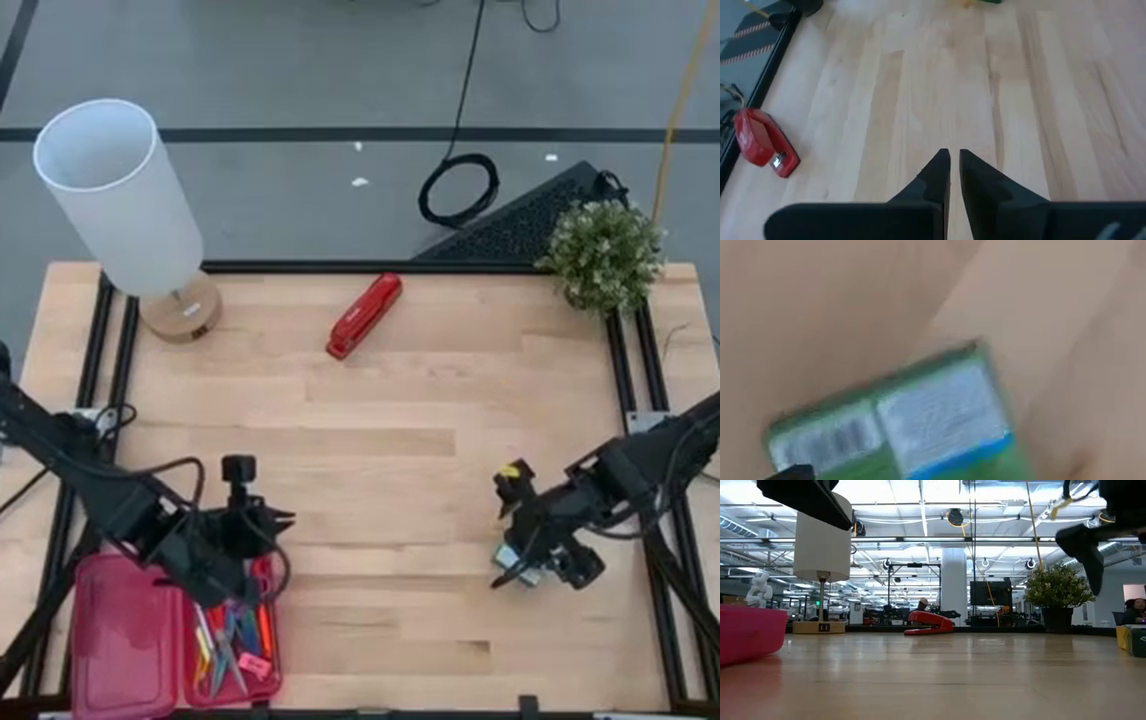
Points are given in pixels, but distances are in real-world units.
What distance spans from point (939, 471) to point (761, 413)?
7.0 cm

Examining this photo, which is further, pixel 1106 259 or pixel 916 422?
pixel 1106 259

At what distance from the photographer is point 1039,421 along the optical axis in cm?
17.4

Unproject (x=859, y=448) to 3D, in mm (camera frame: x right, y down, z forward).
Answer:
(-22, 26, 145)

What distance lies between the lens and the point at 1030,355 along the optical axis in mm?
176

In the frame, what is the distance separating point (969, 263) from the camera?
0.587 ft

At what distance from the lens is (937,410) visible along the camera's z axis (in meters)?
0.15

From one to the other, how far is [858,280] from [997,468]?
8.2 cm

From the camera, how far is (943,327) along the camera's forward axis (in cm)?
17.7

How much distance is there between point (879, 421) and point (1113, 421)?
0.09 metres

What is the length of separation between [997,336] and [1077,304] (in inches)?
1.24

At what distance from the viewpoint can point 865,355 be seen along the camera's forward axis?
17.6cm

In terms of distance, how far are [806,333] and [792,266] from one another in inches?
0.96

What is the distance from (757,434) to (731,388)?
1.9 centimetres

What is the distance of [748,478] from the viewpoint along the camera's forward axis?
17.2 cm

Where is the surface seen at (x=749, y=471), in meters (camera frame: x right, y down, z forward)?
(-0.064, 0.039, 0.172)

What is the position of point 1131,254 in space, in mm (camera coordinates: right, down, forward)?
(72, -38, 180)

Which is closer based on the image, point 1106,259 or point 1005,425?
point 1005,425

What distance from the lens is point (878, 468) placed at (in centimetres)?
14.4

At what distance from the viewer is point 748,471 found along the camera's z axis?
0.17 metres
